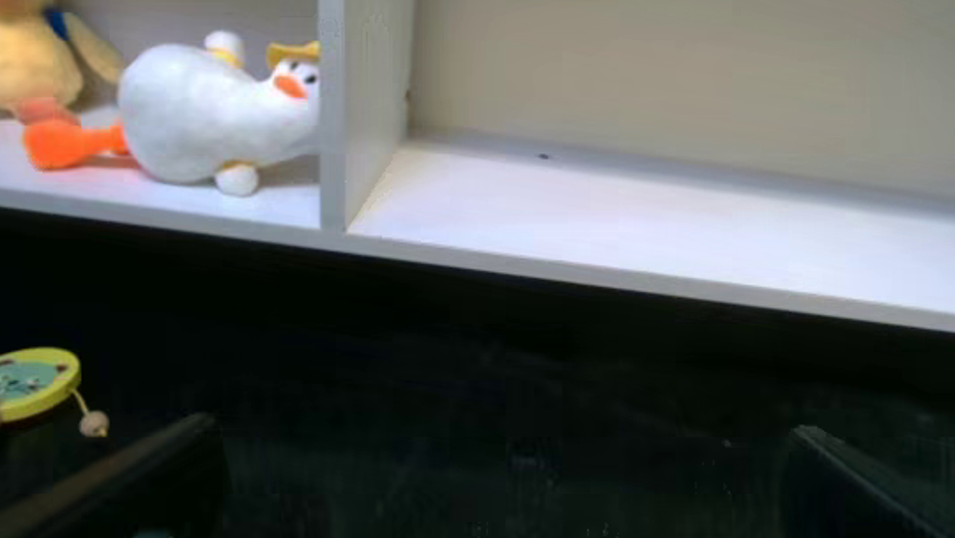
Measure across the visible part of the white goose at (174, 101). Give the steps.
True size ≈ 7.5 cm
Endpoints: (165, 181), (182, 46)
Size in pixels = √((182 - 165)² + (181 - 46)²) = 136 px
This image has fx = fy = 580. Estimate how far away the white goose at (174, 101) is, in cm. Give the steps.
Distance from the camera = focal length · true size / size in pixels = 580 · 7.5 / 136 = 32.0 cm
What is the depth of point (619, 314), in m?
0.432
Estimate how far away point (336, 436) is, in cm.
30.0
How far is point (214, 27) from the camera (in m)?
0.411
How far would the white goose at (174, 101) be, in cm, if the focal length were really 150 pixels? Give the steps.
Distance from the camera = focal length · true size / size in pixels = 150 · 7.5 / 136 = 8.3 cm
